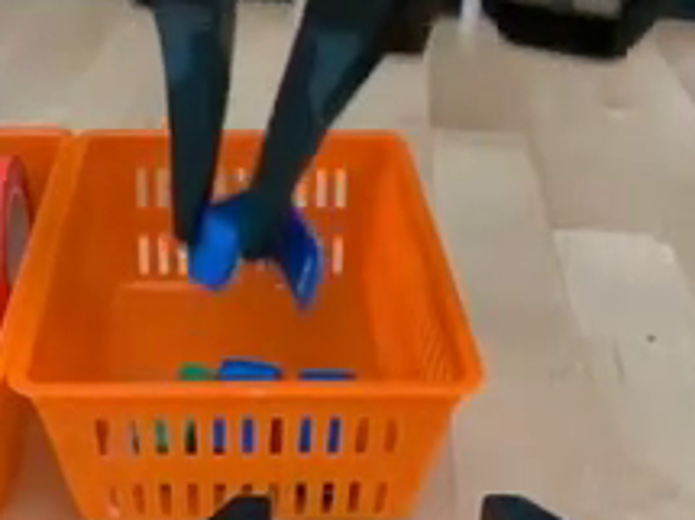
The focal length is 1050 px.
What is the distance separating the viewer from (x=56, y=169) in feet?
1.14

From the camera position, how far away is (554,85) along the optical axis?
0.61 meters

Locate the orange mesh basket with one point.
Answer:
[428, 350]

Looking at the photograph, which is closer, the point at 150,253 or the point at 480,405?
the point at 480,405

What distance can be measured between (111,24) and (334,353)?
384 millimetres

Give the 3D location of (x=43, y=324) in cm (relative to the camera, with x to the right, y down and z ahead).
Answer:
(-8.2, 1.7, 27.6)

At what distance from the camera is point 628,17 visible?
275 mm

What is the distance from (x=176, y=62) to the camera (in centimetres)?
26.2

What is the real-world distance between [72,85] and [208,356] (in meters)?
0.27

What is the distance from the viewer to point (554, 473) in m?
0.32

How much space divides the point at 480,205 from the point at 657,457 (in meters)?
0.17

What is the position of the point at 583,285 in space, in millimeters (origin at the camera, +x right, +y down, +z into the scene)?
(92, 11, 419)

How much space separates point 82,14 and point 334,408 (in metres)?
0.50

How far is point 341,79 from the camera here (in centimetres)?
25.7

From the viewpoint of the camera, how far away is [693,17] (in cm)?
74.3

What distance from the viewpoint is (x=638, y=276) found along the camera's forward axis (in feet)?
1.40

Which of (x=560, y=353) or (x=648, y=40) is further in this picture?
(x=648, y=40)

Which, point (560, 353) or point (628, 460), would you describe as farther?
point (560, 353)
